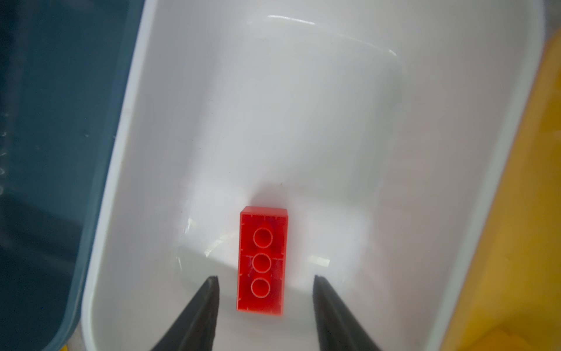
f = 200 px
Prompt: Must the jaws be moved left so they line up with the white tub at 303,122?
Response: No.

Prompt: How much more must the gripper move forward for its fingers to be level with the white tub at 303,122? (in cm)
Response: 8.2 cm.

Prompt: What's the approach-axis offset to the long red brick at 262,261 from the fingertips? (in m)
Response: 0.032 m.

